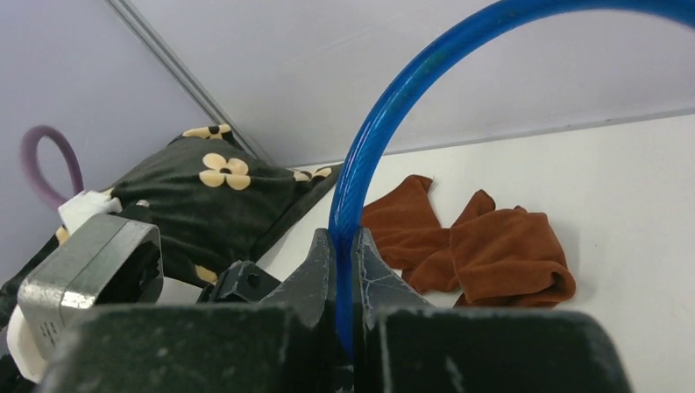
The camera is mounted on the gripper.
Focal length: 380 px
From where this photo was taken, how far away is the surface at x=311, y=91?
Around 76.4 centimeters.
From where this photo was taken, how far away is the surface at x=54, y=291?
Around 11.7 centimeters.
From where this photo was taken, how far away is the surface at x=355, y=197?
Around 13.6 centimeters.
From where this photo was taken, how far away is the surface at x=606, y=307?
Around 36.3 centimeters.
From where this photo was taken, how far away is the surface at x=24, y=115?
Around 68.3 centimeters.
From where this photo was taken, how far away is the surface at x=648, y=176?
Around 43.5 centimeters.
